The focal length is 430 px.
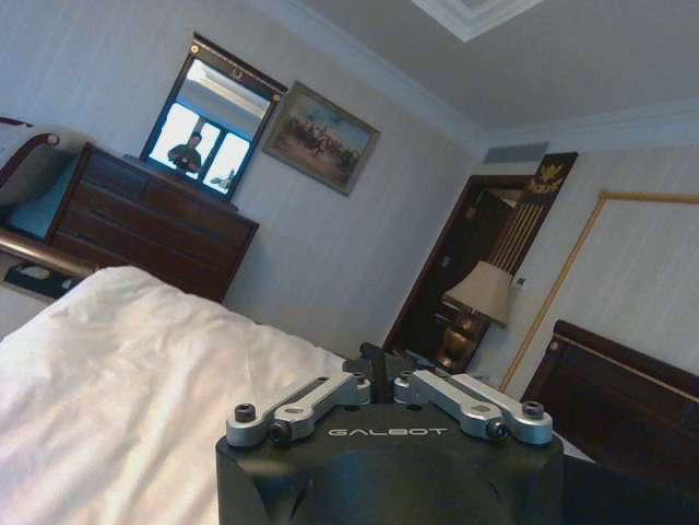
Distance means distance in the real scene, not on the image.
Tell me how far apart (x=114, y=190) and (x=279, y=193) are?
1.208 m

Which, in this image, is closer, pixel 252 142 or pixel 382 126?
pixel 252 142

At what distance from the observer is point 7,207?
2732mm

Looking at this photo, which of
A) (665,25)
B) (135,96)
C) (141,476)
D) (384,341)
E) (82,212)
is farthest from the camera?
(384,341)

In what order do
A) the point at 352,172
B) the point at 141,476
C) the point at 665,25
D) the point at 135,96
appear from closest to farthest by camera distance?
the point at 141,476, the point at 665,25, the point at 135,96, the point at 352,172

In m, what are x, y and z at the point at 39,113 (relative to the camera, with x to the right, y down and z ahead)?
(-2.112, -1.052, 2.892)

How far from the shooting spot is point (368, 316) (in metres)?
3.944

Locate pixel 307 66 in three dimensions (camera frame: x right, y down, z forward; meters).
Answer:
(-0.345, -1.581, 3.355)

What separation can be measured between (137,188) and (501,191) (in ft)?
9.282

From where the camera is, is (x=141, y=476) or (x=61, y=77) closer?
(x=141, y=476)

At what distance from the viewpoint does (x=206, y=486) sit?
0.643 m

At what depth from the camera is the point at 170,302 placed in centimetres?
133.4

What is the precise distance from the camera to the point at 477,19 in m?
2.357

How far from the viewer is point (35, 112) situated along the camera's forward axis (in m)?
2.882

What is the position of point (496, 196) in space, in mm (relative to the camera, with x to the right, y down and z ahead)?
(1297, -645, 3850)

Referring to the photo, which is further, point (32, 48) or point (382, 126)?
point (382, 126)

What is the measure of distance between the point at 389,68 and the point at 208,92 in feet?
4.788

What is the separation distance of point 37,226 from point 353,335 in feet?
8.413

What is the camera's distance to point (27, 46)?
280.6 cm

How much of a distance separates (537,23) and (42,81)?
310.8cm

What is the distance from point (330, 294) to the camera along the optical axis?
3794mm

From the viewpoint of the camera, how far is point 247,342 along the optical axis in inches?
52.47

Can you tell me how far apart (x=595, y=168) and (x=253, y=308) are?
106.29 inches
